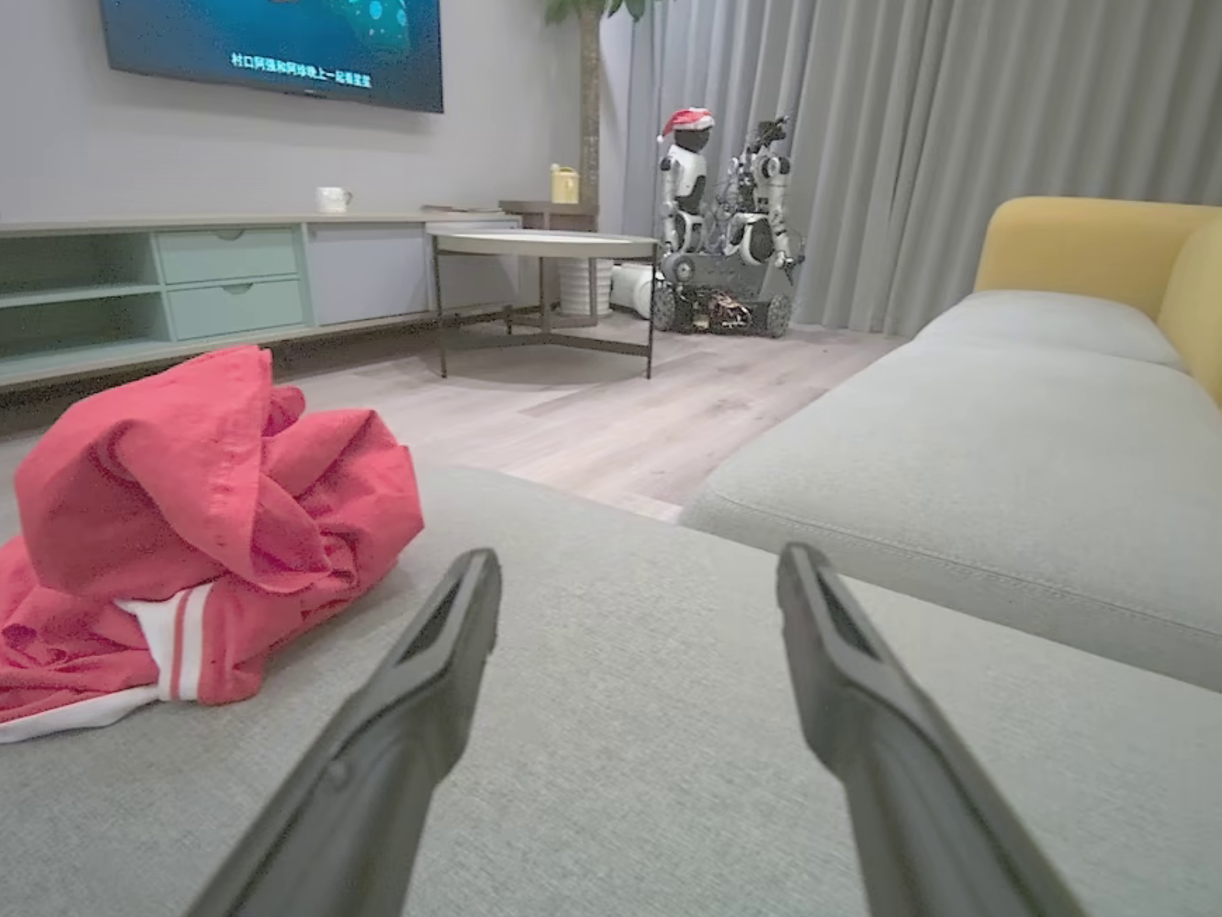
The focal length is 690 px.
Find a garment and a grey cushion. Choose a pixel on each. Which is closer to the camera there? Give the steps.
Garment: pixel (218, 509), depth ≈ 29.6 cm
Grey cushion: pixel (1030, 483), depth ≈ 64.0 cm
Comparison: 29.6 < 64.0
Answer: garment
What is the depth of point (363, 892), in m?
0.06
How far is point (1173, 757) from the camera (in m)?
0.30
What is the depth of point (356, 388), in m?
2.21
